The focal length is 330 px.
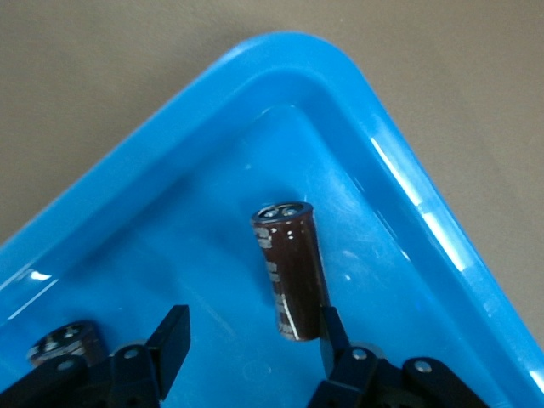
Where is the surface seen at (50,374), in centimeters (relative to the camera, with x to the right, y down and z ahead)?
(-6.8, 5.1, 10.0)

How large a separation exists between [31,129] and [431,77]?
189 millimetres

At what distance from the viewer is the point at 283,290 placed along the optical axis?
147mm

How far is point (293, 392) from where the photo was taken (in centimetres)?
19.0

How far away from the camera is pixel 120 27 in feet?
0.471

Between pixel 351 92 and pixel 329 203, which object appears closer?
pixel 351 92

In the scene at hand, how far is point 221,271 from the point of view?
17.0 cm

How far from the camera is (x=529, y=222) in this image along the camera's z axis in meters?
0.171

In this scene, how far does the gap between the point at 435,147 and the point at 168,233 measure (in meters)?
0.138

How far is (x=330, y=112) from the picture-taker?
0.134 meters

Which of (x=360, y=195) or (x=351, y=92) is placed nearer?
(x=351, y=92)

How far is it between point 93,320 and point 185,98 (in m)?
0.130

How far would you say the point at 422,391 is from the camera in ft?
0.309

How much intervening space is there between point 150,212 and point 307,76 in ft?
0.317

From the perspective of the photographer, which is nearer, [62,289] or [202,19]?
[202,19]

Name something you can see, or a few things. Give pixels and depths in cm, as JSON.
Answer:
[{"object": "electrolytic capacitor", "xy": [291, 268], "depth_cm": 14.3}]

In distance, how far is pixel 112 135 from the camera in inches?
6.08

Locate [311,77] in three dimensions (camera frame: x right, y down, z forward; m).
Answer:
(0.014, -0.049, 0.123)
